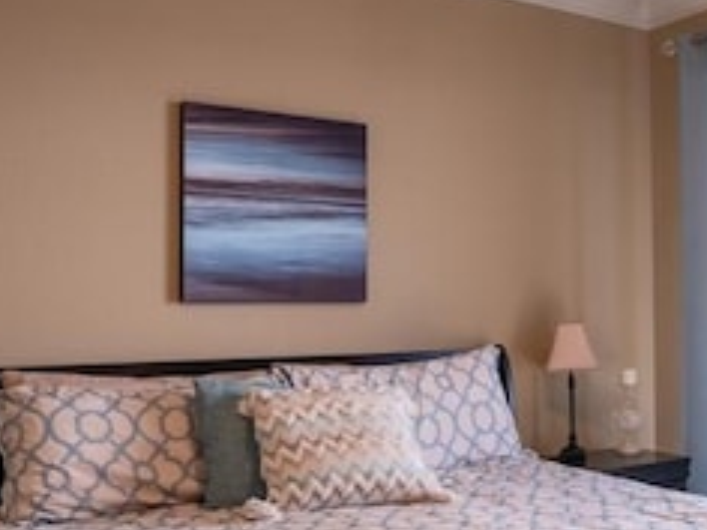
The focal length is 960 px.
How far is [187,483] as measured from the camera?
2768 mm

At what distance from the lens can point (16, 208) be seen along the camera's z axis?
3.11 m

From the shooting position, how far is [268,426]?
8.89ft

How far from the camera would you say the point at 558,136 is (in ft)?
13.2

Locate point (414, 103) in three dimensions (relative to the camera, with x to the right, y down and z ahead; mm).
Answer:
(254, -621, 3738)

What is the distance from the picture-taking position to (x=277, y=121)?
345cm

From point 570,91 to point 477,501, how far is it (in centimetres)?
212

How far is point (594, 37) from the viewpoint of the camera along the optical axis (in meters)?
4.16

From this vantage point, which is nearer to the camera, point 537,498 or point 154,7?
point 537,498

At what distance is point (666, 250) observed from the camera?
415 centimetres

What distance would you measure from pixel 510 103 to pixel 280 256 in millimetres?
1208

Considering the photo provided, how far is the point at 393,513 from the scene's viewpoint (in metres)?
2.49

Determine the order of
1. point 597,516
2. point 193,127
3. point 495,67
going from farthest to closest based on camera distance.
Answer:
point 495,67 → point 193,127 → point 597,516

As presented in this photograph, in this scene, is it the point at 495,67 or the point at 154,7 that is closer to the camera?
the point at 154,7

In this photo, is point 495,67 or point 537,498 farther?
point 495,67

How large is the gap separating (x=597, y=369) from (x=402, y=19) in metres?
1.62

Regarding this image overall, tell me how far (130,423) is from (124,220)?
29.2 inches

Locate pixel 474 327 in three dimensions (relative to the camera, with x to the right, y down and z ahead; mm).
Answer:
(494, 252, 3791)

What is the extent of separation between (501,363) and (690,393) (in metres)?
0.89

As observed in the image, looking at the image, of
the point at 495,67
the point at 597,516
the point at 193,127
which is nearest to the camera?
the point at 597,516

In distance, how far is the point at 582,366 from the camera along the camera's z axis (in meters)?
3.65

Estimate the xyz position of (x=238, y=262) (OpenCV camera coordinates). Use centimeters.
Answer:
(-37, -1, 338)

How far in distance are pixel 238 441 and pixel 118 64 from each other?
1.31 meters
